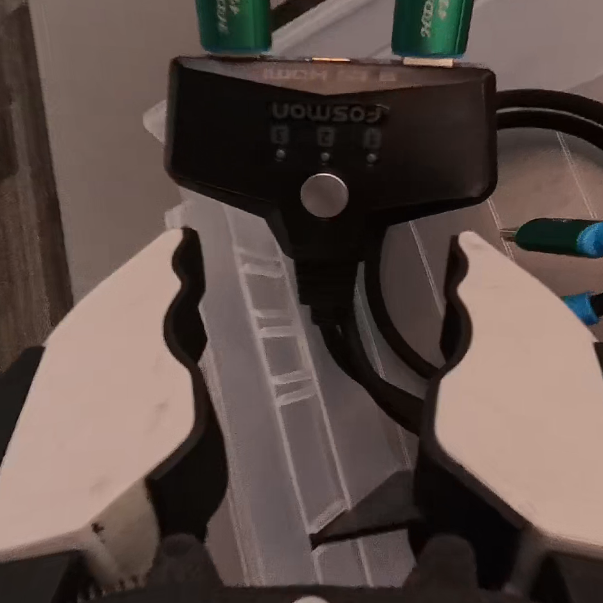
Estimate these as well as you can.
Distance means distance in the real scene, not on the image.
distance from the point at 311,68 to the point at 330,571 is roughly 0.152m
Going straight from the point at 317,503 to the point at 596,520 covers 0.121m.
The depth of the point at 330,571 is 0.170m.
